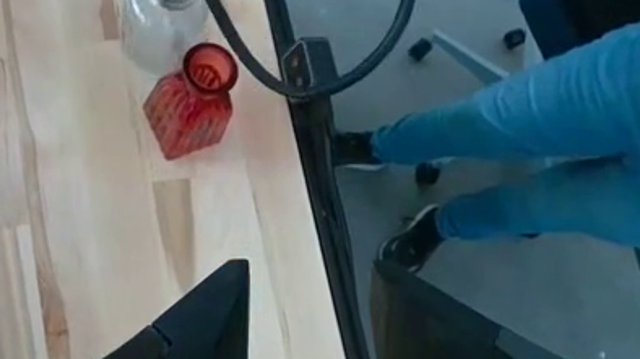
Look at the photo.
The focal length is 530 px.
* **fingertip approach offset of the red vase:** 28.2 cm
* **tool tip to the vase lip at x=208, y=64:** 26.6 cm
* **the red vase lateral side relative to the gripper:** left
